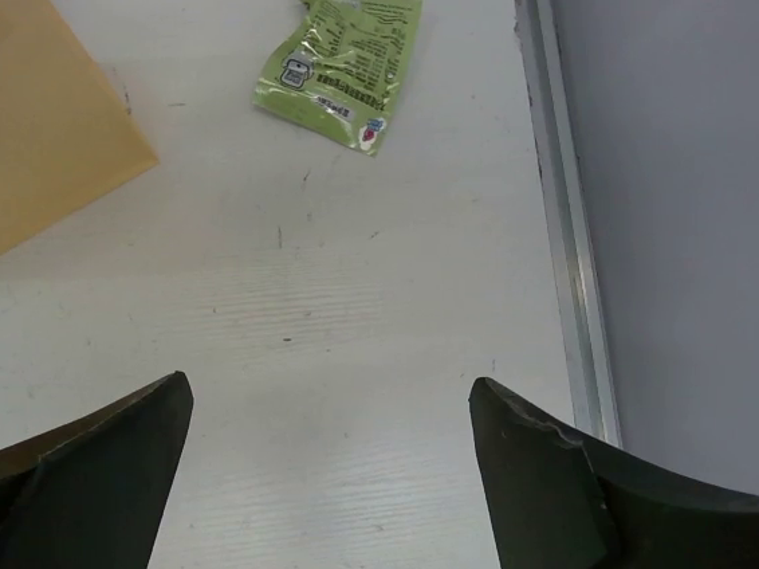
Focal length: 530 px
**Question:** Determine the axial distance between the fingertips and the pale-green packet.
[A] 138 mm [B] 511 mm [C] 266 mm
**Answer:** C

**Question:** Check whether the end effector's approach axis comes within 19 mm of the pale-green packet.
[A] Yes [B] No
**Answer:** B

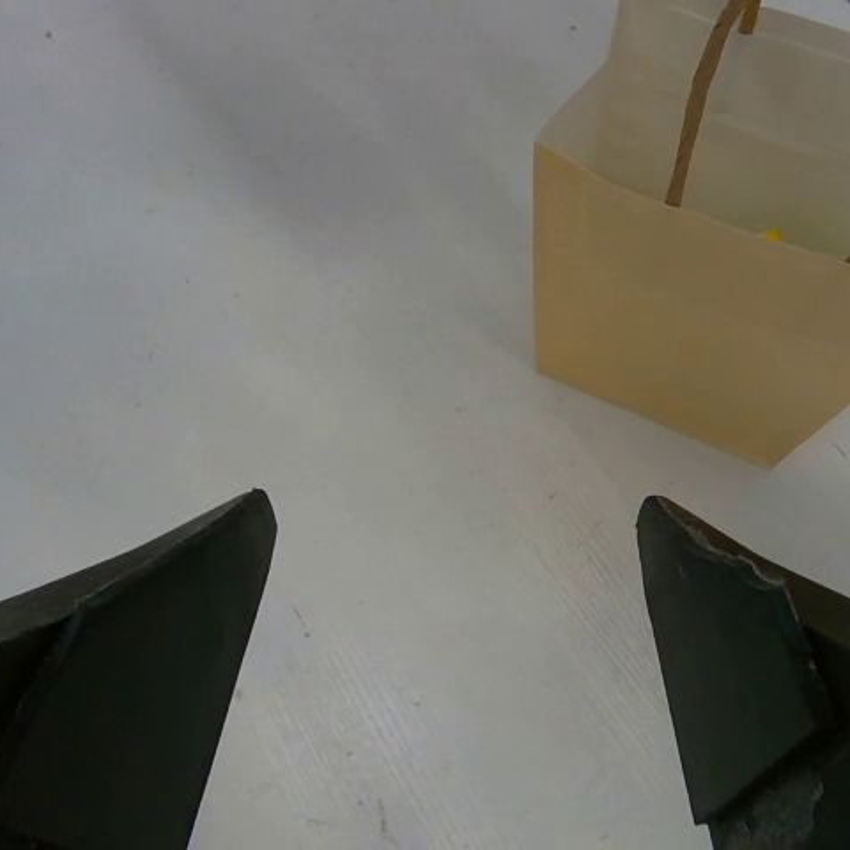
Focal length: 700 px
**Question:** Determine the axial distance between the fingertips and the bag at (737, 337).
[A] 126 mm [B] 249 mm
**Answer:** A

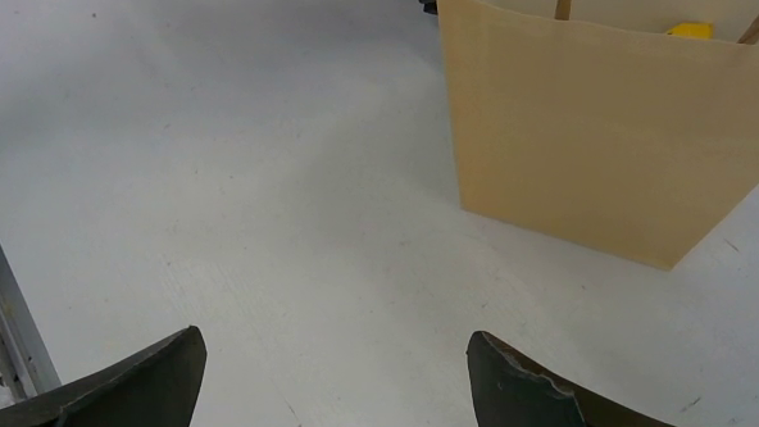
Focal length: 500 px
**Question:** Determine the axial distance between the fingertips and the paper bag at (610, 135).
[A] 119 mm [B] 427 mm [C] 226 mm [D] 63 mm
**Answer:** A

